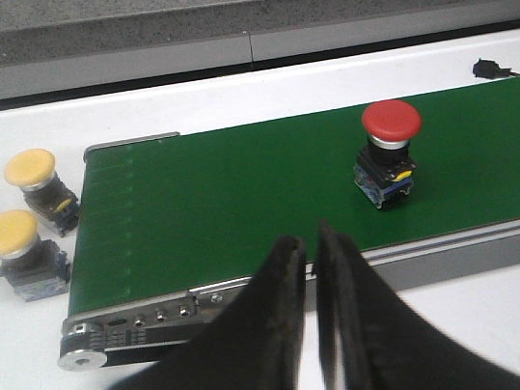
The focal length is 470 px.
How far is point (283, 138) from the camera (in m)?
0.408
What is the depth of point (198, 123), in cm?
52.4
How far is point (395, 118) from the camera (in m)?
0.305
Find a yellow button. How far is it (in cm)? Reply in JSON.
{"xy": [29, 168], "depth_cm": 38.2}
